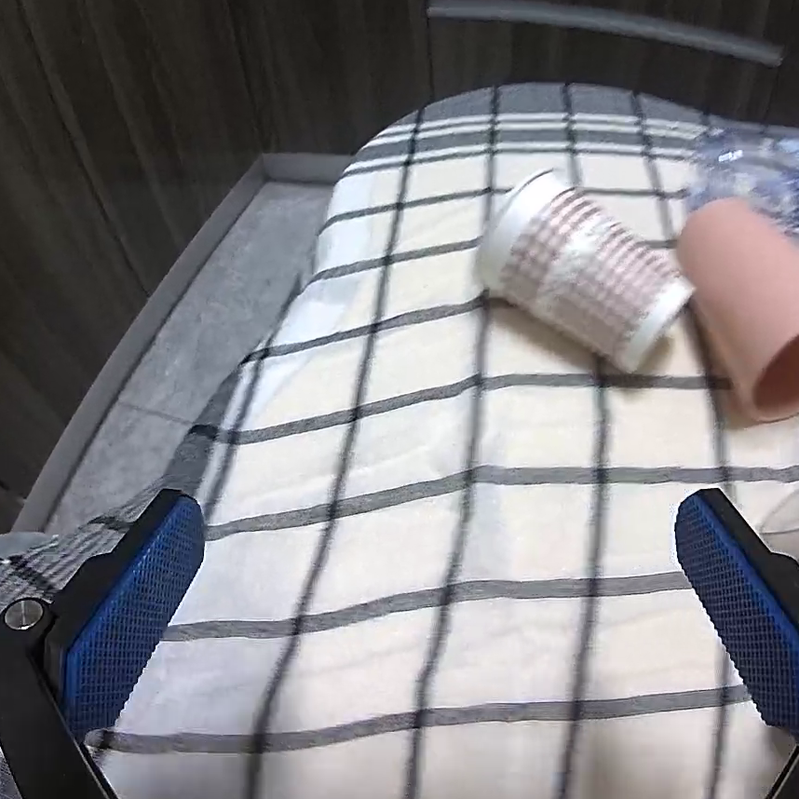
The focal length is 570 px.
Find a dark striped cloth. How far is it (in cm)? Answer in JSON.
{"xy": [438, 671], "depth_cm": 18.7}
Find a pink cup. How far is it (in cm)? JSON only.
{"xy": [784, 331], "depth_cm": 21.0}
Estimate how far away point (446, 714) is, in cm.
17.5
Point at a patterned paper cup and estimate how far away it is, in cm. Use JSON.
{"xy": [551, 251], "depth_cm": 25.4}
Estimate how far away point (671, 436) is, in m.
0.250
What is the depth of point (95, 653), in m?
0.061
